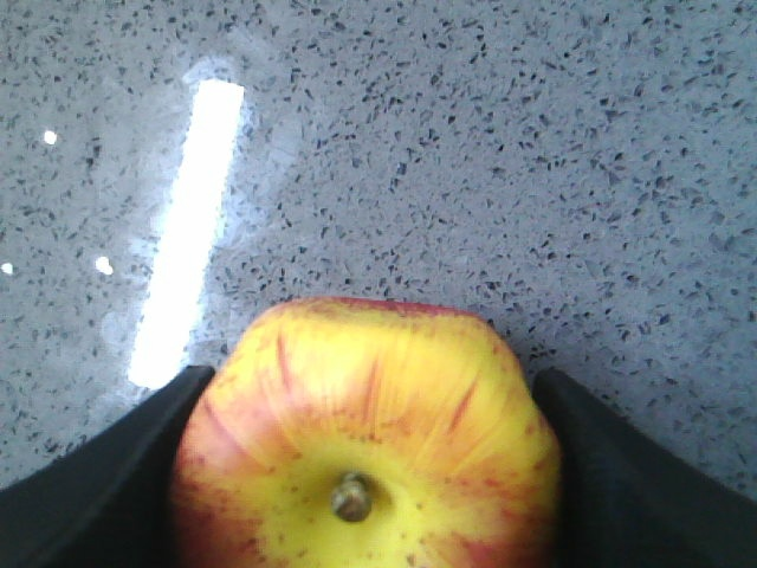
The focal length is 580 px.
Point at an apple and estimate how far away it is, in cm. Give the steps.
Pixel: (367, 432)
Edges: (185, 432), (551, 432)
Apparent size = 551 - 185 = 366 px
True size ≈ 5.6 cm
Distance from the camera = focal length × true size / apparent size = 580 × 5.6 / 366 = 8.9 cm
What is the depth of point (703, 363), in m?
0.15
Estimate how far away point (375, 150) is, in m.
0.16
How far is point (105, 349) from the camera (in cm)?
16.8
